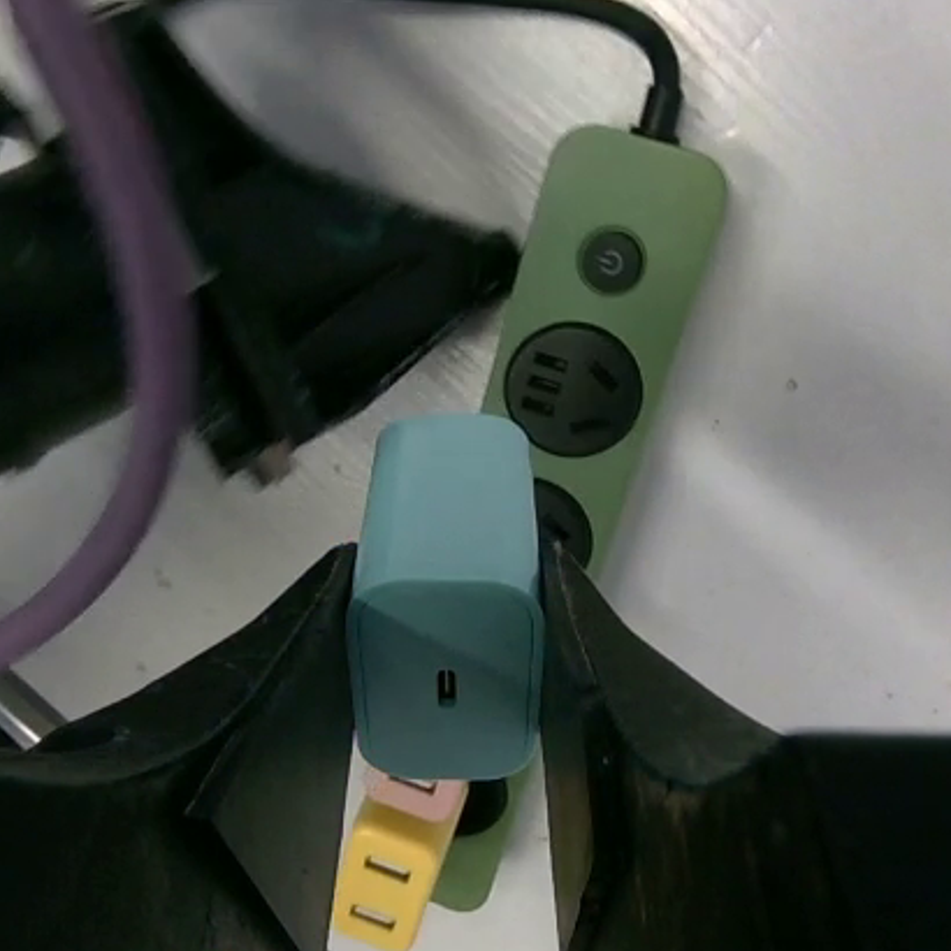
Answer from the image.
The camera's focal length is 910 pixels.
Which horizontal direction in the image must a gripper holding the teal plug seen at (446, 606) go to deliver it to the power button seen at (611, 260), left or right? right
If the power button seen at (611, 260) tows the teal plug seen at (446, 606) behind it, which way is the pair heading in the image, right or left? right
